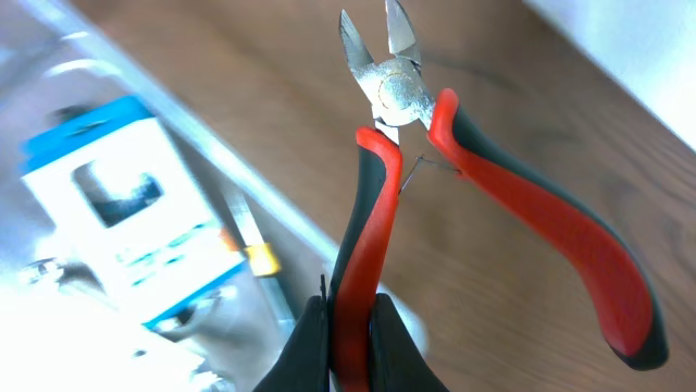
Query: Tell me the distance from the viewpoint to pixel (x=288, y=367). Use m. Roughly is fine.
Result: 0.06 m
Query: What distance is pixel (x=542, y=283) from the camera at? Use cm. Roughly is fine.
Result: 32 cm
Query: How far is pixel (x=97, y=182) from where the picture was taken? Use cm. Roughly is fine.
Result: 23 cm
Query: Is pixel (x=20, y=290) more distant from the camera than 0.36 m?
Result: no
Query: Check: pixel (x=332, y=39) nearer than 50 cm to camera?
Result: yes
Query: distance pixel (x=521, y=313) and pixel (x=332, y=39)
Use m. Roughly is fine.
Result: 0.29 m
